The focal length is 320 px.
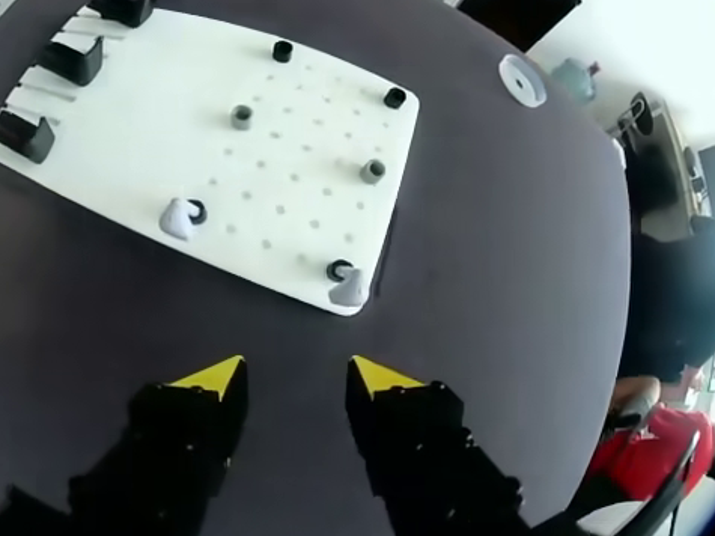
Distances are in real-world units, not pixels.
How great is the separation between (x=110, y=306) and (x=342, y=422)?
5.69 inches

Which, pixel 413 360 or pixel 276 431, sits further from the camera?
pixel 413 360

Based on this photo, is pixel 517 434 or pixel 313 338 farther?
pixel 517 434

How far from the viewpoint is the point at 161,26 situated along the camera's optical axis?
14.5 cm

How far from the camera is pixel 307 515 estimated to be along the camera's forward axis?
15.6 cm

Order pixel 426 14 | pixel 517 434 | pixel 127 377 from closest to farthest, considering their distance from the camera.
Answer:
pixel 127 377 < pixel 517 434 < pixel 426 14

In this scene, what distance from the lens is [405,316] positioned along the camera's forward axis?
0.616 ft

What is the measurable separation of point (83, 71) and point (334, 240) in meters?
0.189

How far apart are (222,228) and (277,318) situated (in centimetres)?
5.6

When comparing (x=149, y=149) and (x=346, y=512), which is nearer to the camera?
(x=149, y=149)

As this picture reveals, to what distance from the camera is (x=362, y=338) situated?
6.98 inches

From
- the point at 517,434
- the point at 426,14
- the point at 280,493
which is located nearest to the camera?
the point at 280,493

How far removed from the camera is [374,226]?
0.594 feet

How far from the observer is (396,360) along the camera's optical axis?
0.602 ft

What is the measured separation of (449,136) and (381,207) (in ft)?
0.294

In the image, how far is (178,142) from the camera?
147mm

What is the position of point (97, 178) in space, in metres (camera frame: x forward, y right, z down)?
(0.128, -0.143, -0.049)

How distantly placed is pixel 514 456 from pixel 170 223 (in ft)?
0.984

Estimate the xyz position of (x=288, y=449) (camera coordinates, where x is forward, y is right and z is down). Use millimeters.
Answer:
(157, -35, 104)

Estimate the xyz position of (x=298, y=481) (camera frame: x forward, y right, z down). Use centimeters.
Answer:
(15.7, -2.9, 12.8)

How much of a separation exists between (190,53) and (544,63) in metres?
2.200

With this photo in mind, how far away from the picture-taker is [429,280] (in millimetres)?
196

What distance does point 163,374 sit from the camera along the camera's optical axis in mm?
138
